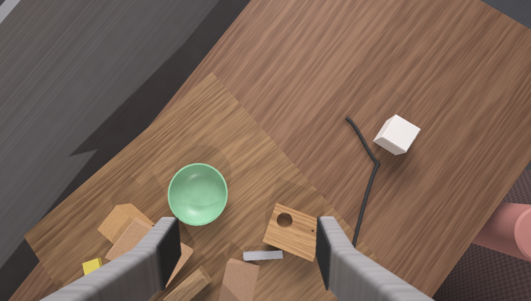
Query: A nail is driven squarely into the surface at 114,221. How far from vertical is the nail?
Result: 0°.
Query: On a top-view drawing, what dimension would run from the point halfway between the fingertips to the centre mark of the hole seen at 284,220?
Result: 35 mm.
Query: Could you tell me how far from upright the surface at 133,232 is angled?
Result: 63°.
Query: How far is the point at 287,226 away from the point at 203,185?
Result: 164 mm.
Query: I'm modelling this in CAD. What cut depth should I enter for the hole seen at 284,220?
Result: 17 mm.
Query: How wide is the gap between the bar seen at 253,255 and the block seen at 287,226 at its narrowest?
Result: 8 mm.
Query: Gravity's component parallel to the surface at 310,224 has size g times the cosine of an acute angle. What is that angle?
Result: 90°.
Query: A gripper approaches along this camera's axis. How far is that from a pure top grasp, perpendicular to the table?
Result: 9°.
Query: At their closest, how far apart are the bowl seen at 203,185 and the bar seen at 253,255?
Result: 75 mm.
